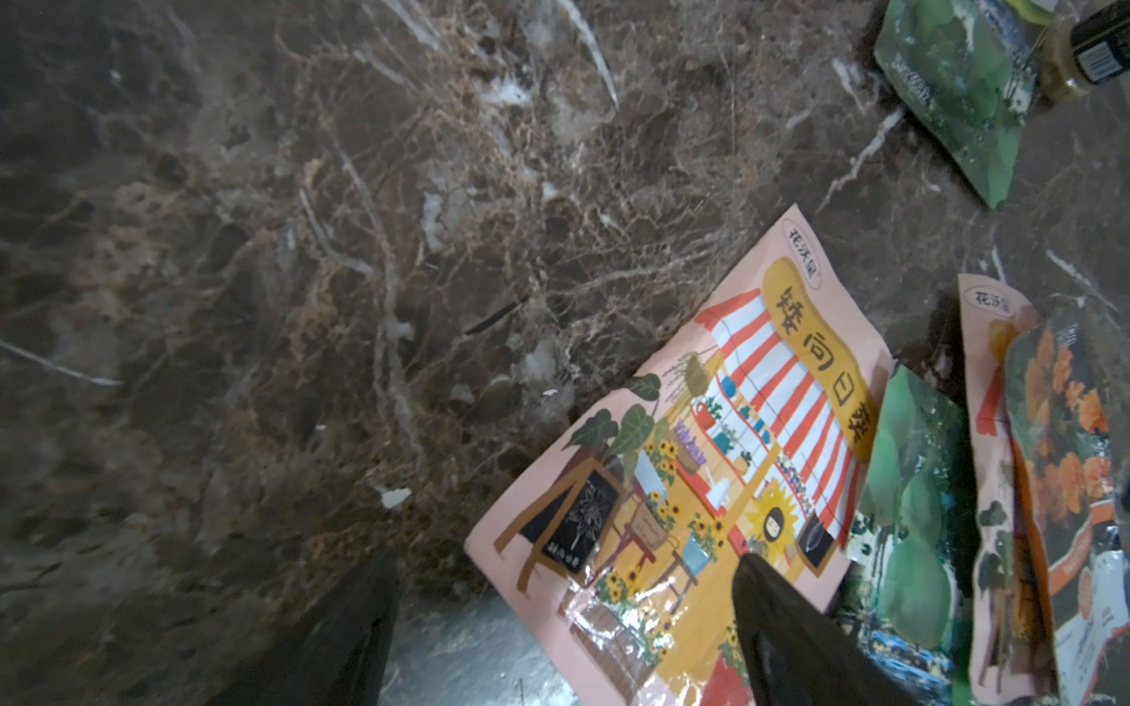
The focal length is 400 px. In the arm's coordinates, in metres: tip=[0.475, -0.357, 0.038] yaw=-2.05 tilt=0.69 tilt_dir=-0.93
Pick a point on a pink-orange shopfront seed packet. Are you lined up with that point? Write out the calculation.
Pink-orange shopfront seed packet: pixel (712, 464)
Spot straight below the gripper: (542, 556)
Error right in the image ≈ 0.061 m
Error up in the image ≈ 0.020 m
Image right, in the arm's axes = (cos(yaw), sin(yaw)) = (cos(-2.05), sin(-2.05)) = (-0.461, -0.887)
Image up, in the arm's axes = (-sin(yaw), cos(yaw)) = (0.887, -0.461)
Move = error right × image right + error up × image up = 0.061 × (-0.461, -0.887) + 0.020 × (0.887, -0.461) = (-0.010, -0.063) m
Target = tip + move = (0.475, -0.357) + (-0.010, -0.063) = (0.465, -0.420) m
Distance to move = √((-0.010)² + (-0.063)²) = 0.064 m
Lined up (within 0.02 m)? 0.064 ≥ 0.02, so no
